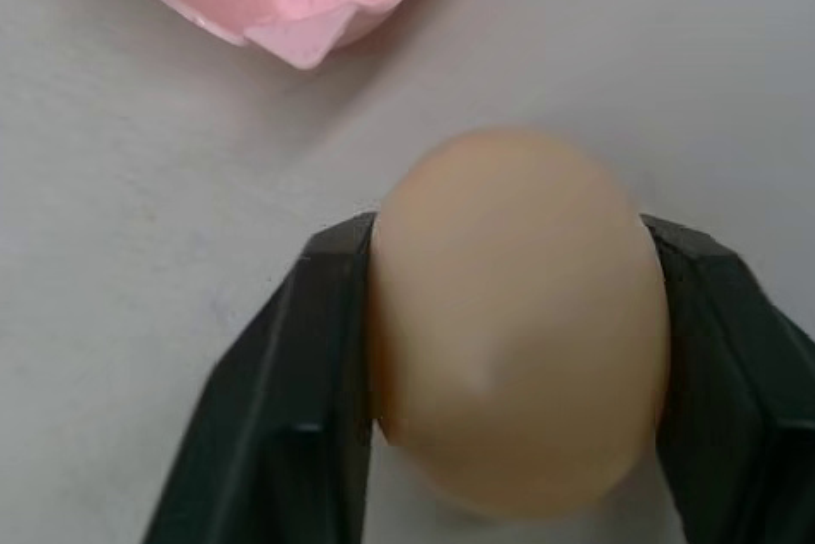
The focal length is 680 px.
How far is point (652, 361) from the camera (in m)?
0.076
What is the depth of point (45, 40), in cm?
12.0
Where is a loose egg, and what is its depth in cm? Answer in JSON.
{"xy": [512, 321], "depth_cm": 7.2}
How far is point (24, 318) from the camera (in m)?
0.104
